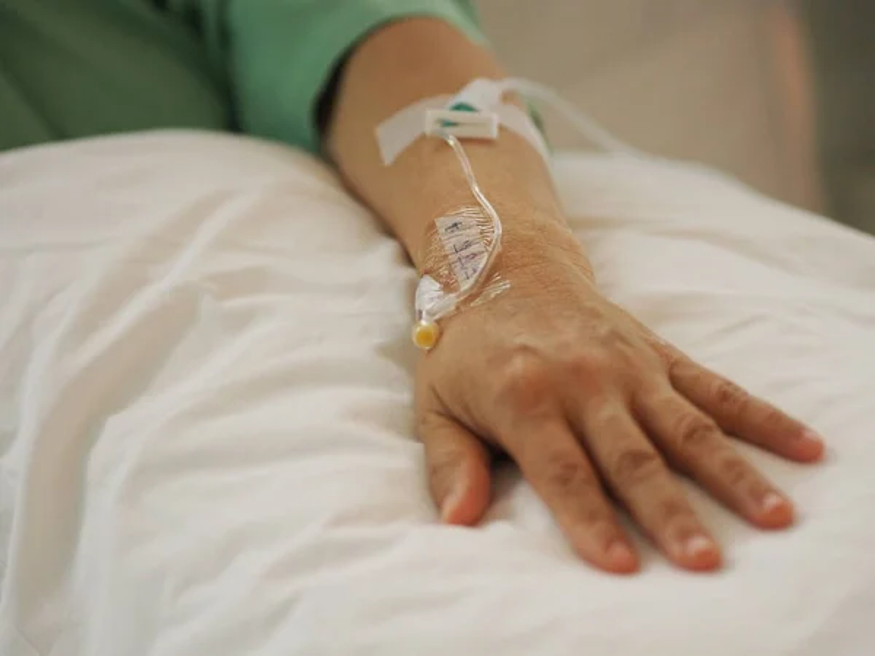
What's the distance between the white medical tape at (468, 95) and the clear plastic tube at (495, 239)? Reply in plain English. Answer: Straight-line distance, the white medical tape at (468, 95) to the clear plastic tube at (495, 239): 10.6 cm.
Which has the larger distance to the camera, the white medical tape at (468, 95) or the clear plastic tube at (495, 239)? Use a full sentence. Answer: In terms of distance to the camera, between the white medical tape at (468, 95) and the clear plastic tube at (495, 239) the larger belongs to the white medical tape.
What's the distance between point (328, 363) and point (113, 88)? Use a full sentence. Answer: Point (328, 363) and point (113, 88) sit about 23.3 cm from each other.
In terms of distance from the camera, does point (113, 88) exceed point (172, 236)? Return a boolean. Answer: True
